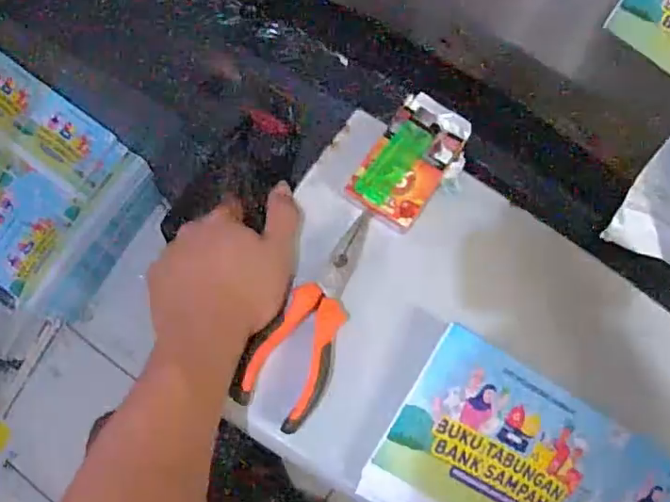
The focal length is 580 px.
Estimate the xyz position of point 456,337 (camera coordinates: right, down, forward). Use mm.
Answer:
(81, 57, 377)

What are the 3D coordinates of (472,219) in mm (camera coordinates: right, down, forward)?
(101, -24, 420)

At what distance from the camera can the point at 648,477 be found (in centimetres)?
35.1

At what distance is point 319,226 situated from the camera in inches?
15.93

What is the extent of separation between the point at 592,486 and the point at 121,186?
2.848 feet

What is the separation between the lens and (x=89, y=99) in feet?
3.025

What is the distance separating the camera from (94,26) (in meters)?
0.932

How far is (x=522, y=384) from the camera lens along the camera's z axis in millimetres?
370

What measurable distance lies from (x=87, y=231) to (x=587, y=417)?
84.3 cm

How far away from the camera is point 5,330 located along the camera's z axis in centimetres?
90.5

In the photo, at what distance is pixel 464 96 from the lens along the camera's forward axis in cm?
60.8

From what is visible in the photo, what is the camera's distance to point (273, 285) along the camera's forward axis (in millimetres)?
382

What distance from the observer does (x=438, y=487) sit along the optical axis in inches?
13.98

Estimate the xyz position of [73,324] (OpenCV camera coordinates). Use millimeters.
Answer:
(-493, 128, 1006)
